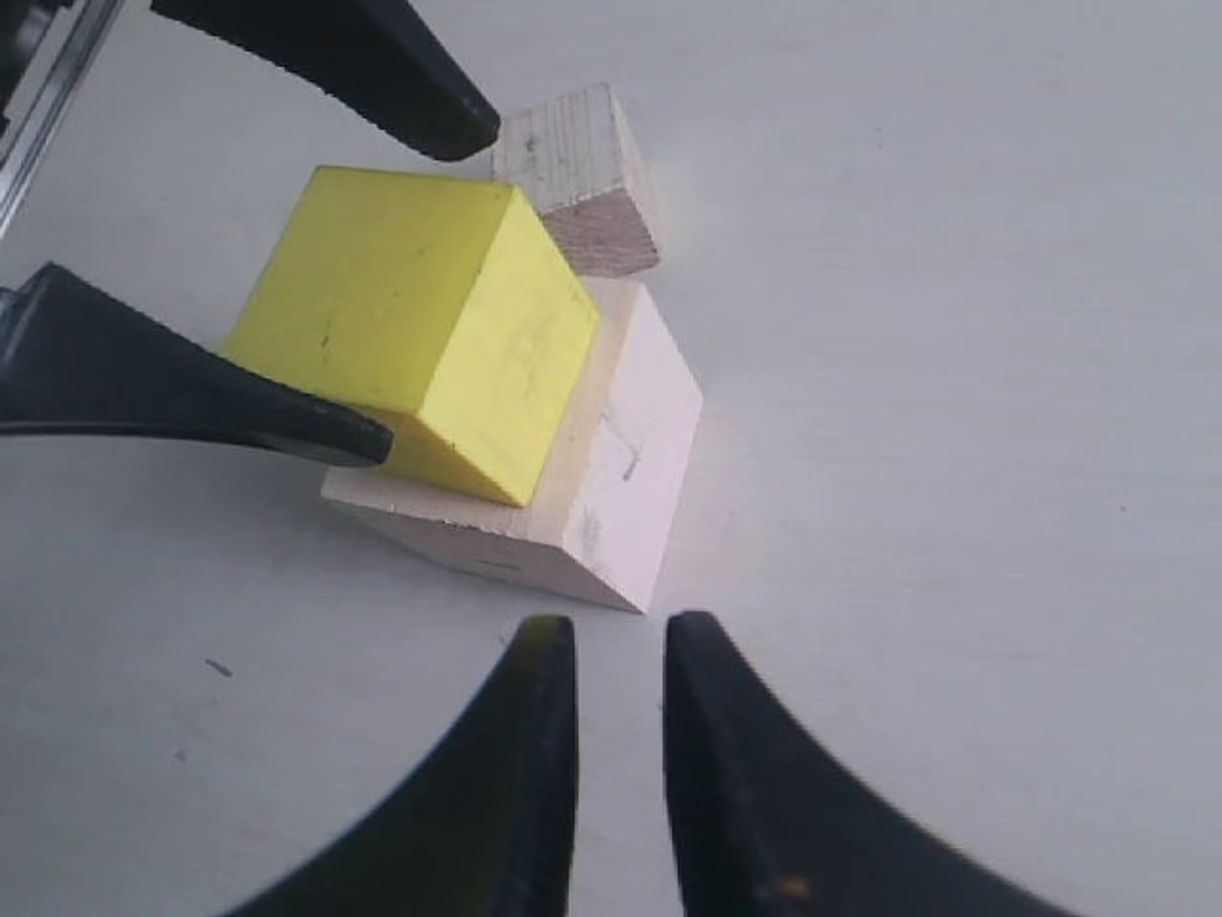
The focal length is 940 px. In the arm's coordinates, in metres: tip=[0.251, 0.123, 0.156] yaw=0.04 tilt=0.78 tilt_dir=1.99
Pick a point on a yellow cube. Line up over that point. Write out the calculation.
Yellow cube: at (417, 300)
Where the gripper would land: (810, 742)
Error right in the picture ≈ -0.065 m
Error up in the picture ≈ 0.089 m
Picture right, in the arm's axes = (cos(yaw), sin(yaw)) = (cos(0.04), sin(0.04)) = (0.999, 0.040)
Picture up, in the arm's axes = (-sin(yaw), cos(yaw)) = (-0.040, 0.999)
Move = error right × picture right + error up × picture up = -0.065 × (0.999, 0.040) + 0.089 × (-0.040, 0.999) = (-0.068, 0.086) m
New position = tip + move = (0.251, 0.123) + (-0.068, 0.086) = (0.183, 0.209) m
Distance to move = √((-0.068)² + 0.086²) = 0.110 m
Lined up before moving (within 0.02 m)? 0.110 ≥ 0.02, so no
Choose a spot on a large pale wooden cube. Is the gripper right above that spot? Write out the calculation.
Large pale wooden cube: at (592, 533)
Where the gripper would land: (810, 742)
Error right in the picture ≈ -0.048 m
Error up in the picture ≈ 0.052 m
Picture right, in the arm's axes = (cos(yaw), sin(yaw)) = (cos(0.04), sin(0.04)) = (0.999, 0.040)
Picture up, in the arm's axes = (-sin(yaw), cos(yaw)) = (-0.040, 0.999)
Move = error right × picture right + error up × picture up = -0.048 × (0.999, 0.040) + 0.052 × (-0.040, 0.999) = (-0.050, 0.050) m
New position = tip + move = (0.251, 0.123) + (-0.050, 0.050) = (0.201, 0.173) m
Distance to move = √((-0.050)² + 0.050²) = 0.071 m
Lined up (within 0.02 m)? 0.071 ≥ 0.02, so no
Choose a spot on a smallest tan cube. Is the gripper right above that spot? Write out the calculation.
Smallest tan cube: at (566, 151)
Where the gripper would land: (810, 742)
Error right in the picture ≈ -0.069 m
Error up in the picture ≈ 0.199 m
Picture right, in the arm's axes = (cos(yaw), sin(yaw)) = (cos(0.04), sin(0.04)) = (0.999, 0.040)
Picture up, in the arm's axes = (-sin(yaw), cos(yaw)) = (-0.040, 0.999)
Move = error right × picture right + error up × picture up = -0.069 × (0.999, 0.040) + 0.199 × (-0.040, 0.999) = (-0.077, 0.196) m
New position = tip + move = (0.251, 0.123) + (-0.077, 0.196) = (0.174, 0.319) m
Distance to move = √((-0.077)² + 0.196²) = 0.211 m
Lined up (within 0.02 m)? 0.211 ≥ 0.02, so no
